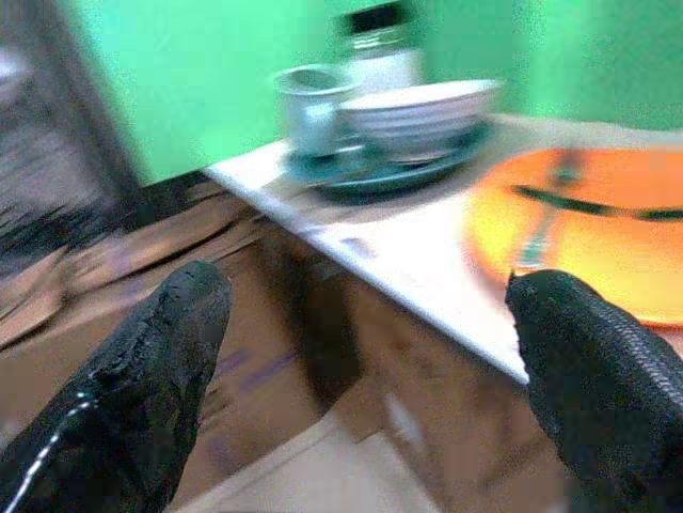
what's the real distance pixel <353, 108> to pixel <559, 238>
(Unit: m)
approximately 0.21 m
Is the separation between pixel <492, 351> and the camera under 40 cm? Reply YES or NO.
YES
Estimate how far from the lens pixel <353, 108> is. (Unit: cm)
approximately 38 cm
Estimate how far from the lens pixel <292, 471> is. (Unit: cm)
approximately 87 cm
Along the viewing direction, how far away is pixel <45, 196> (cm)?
approximately 92 cm
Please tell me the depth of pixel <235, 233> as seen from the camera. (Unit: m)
approximately 0.81 m
